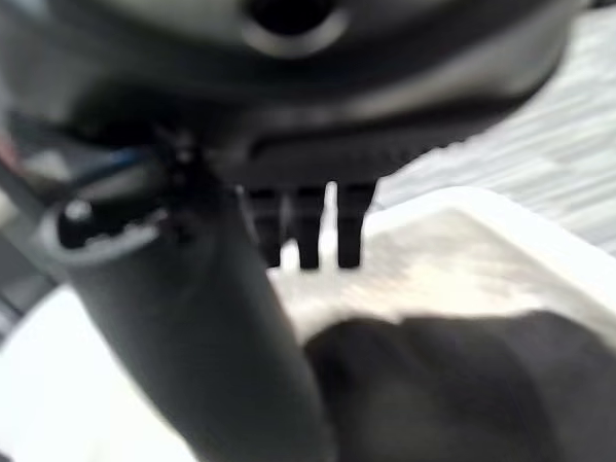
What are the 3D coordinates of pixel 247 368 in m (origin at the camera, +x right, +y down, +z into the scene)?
(-0.017, 0.038, 0.084)

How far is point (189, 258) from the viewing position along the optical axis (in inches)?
2.72

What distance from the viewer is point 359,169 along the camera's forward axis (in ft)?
0.267

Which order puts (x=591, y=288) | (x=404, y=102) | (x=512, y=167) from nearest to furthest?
1. (x=404, y=102)
2. (x=591, y=288)
3. (x=512, y=167)

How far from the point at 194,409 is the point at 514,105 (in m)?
0.113

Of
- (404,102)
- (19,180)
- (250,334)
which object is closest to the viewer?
(404,102)

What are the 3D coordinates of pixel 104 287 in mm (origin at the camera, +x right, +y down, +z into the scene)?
(-44, 12, 67)

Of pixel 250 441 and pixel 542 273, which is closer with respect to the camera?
pixel 250 441

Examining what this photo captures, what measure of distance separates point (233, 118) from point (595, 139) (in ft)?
4.669

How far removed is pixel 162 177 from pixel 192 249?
0.019 meters

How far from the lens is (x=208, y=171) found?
3.09 inches

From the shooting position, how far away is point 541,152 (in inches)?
43.94

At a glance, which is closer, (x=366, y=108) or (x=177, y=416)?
(x=366, y=108)

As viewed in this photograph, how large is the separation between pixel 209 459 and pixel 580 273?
0.190 meters

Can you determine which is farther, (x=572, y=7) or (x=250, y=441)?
(x=250, y=441)

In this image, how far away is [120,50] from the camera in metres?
0.063

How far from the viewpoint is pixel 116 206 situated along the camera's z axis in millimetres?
75

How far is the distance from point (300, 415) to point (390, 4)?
109 millimetres

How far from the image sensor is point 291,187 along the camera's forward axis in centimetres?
9.6

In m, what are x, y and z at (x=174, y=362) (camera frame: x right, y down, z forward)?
(-0.033, 0.033, 0.077)

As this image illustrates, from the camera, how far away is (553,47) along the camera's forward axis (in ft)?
0.229

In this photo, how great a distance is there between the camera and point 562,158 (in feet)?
3.444

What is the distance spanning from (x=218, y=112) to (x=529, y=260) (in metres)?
0.207
